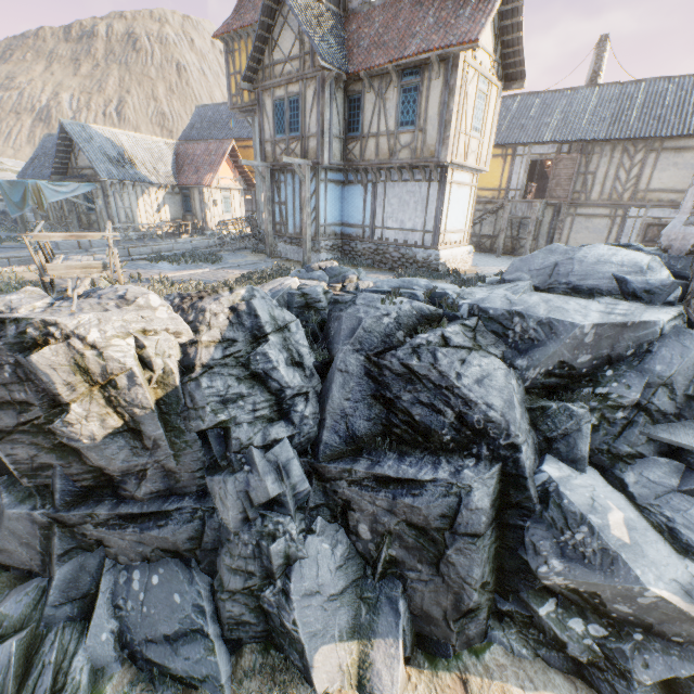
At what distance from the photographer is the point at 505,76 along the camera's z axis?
13.6 m

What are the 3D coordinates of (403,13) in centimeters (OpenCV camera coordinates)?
(207, -1211, 1260)

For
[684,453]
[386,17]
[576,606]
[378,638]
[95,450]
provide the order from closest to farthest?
1. [95,450]
2. [378,638]
3. [576,606]
4. [684,453]
5. [386,17]

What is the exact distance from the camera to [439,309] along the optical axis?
9438 millimetres

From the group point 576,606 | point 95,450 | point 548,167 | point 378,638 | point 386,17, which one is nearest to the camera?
point 95,450

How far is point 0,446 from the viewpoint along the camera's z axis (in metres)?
7.89

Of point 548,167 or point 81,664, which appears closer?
point 81,664

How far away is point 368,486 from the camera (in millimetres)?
8344

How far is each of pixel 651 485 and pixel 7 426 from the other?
53.2 ft

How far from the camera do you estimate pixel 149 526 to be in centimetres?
816

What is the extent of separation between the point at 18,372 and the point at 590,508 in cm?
1297

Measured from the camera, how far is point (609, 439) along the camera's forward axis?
982 centimetres

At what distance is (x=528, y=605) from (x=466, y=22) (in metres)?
16.7

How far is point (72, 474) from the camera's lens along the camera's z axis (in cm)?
808

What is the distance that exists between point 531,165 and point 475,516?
24.8 m

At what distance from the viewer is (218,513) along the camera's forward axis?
27.0 ft

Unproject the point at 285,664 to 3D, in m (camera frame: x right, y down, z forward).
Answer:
(-1.39, 7.19, 7.87)

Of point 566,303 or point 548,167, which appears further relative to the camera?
point 548,167

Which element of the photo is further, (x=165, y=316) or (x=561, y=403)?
(x=561, y=403)

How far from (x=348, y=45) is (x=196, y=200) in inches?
604

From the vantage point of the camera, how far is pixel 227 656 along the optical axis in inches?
308

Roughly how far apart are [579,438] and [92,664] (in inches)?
504

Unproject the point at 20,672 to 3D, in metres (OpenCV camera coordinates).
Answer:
(-6.90, 6.87, 7.32)
